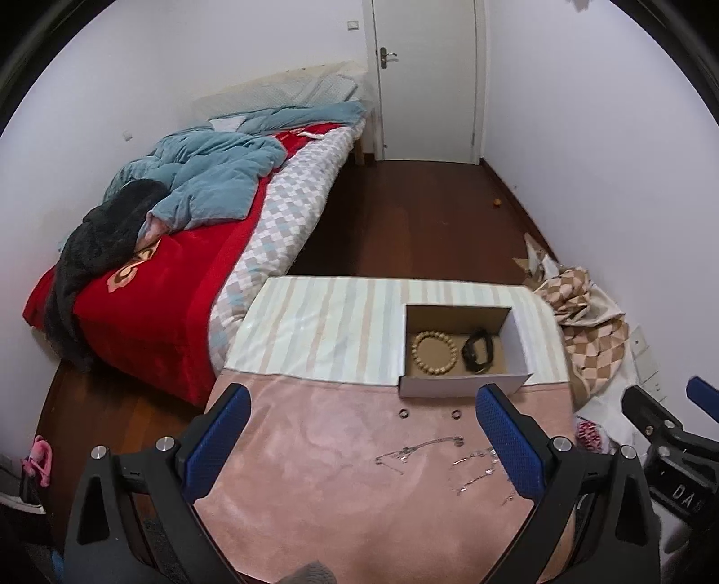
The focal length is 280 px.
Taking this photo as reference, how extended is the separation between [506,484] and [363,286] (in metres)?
0.42

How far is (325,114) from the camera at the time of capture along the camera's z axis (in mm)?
1446

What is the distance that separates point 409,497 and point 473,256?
1.19m

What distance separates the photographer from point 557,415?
1.055 feet

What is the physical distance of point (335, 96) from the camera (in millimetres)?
1631

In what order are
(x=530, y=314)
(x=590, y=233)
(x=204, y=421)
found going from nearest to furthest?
(x=204, y=421) < (x=530, y=314) < (x=590, y=233)

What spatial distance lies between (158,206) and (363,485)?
2.886 feet

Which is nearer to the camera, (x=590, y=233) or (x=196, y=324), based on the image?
(x=196, y=324)

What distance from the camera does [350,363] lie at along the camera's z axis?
0.42m

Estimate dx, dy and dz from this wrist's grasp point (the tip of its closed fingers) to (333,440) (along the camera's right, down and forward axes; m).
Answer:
(-0.038, 0.149, 0.211)

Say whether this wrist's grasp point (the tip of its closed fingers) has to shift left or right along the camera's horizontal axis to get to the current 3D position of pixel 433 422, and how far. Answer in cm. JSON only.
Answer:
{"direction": "right", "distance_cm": 9.9}

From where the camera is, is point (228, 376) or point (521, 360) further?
point (228, 376)

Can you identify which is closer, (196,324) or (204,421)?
(204,421)

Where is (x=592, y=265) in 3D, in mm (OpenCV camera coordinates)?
(925, -159, 814)

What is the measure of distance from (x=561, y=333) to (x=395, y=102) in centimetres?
205.4

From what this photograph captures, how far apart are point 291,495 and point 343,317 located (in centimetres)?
30.3

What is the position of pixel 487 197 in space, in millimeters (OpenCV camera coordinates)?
(866, -742, 1663)

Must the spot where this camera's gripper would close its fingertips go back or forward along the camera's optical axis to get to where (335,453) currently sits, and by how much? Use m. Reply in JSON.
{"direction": "forward", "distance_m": 0.197}

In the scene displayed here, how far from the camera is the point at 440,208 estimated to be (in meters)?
1.57

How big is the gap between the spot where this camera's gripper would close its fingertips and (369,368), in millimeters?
291

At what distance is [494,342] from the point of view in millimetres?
420

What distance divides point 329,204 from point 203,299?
1.37 metres

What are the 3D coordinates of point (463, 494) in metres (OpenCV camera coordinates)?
(0.129, 0.243, 0.274)

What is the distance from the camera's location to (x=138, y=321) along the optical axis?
0.46 m

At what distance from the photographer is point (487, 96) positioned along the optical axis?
1.57m

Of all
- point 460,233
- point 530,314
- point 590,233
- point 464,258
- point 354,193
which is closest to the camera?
point 530,314

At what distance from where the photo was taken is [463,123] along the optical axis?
5.954ft
